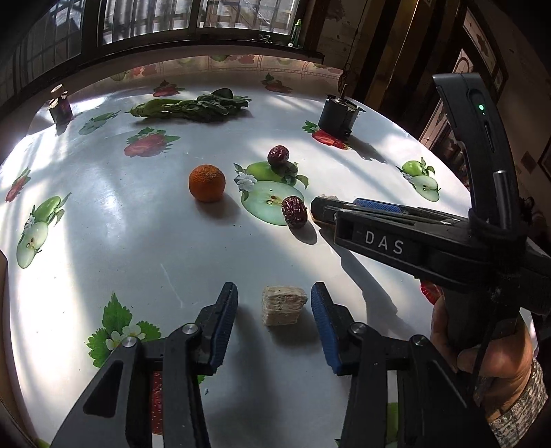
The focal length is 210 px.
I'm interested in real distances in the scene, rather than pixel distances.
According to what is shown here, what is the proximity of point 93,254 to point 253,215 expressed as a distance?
14.1cm

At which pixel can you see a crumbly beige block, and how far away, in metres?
(283, 304), 0.109 metres

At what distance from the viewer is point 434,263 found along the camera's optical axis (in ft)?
0.22

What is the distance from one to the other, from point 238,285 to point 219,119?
252 mm

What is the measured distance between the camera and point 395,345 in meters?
0.06

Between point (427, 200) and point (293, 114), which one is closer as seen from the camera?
point (427, 200)

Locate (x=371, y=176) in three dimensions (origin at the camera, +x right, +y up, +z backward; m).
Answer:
(0.129, 0.074, -0.256)

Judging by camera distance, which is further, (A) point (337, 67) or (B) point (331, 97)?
(A) point (337, 67)

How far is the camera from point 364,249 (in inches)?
3.83

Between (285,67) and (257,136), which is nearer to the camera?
(257,136)

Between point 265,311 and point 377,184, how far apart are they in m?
0.22

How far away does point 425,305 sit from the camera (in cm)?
14.9

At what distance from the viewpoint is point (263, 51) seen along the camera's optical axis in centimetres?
82.8

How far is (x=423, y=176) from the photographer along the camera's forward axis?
0.29m

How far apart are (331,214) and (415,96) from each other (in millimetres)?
1489

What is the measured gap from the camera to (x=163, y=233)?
14.7cm

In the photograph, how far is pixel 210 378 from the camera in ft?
0.31

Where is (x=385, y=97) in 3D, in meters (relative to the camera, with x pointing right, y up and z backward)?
(0.643, 0.788, -0.924)
